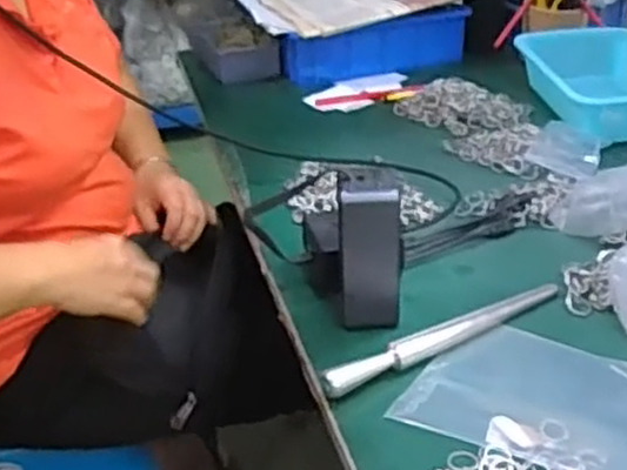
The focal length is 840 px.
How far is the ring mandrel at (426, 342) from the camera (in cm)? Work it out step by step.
Edge pixels: (323, 388), (558, 286)
Real span ≈ 21.1 cm
Span in pixels = √((558 - 323)² + (388 - 286)²) = 256 px
Depth = focal length · real span / span in pixels = 840 · 21.1 / 256 = 69.2 cm
